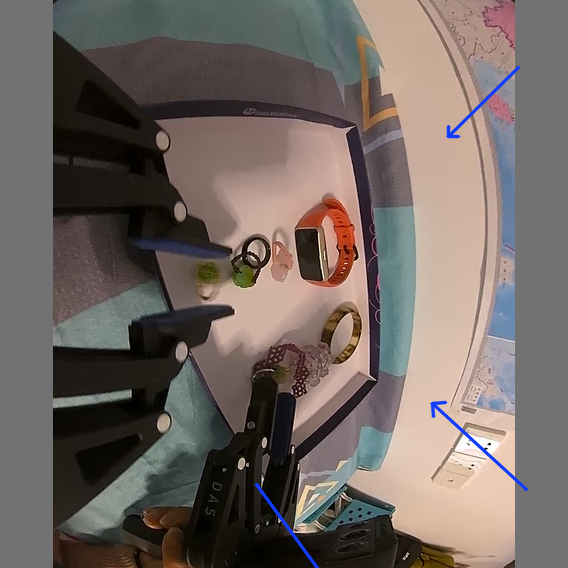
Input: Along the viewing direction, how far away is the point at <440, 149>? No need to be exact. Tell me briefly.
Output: Somewhere near 194 millimetres.
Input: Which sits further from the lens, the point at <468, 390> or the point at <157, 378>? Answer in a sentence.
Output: The point at <468, 390> is the more distant one.
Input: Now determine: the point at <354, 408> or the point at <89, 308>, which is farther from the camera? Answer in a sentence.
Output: That's the point at <354, 408>.
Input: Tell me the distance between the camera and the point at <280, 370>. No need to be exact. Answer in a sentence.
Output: The camera is 182 millimetres from the point at <280, 370>.
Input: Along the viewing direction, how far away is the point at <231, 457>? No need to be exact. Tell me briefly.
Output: Somewhere near 95 millimetres.
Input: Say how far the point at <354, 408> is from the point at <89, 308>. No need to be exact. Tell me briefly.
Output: About 274 millimetres, straight-line.
